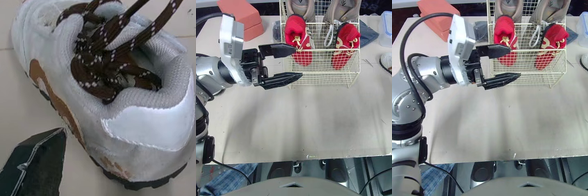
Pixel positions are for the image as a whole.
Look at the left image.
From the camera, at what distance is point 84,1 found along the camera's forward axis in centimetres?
18.1

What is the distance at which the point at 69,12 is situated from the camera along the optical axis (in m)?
0.13

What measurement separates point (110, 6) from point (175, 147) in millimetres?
71

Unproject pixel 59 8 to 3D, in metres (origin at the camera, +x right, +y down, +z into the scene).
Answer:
(-0.023, -0.053, 0.165)

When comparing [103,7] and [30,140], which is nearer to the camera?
[30,140]

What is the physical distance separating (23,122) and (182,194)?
0.331 feet

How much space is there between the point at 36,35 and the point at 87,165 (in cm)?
7.6

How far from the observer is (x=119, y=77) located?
0.12 meters

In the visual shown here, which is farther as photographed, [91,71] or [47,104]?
[47,104]

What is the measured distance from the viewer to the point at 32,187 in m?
0.07

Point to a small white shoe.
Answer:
(115, 112)

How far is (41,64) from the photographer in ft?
0.47

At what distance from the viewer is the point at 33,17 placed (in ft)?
0.53

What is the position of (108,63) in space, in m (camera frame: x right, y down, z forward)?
(0.004, -0.014, 0.113)

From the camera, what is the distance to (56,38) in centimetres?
12.3

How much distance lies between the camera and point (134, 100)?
0.319ft
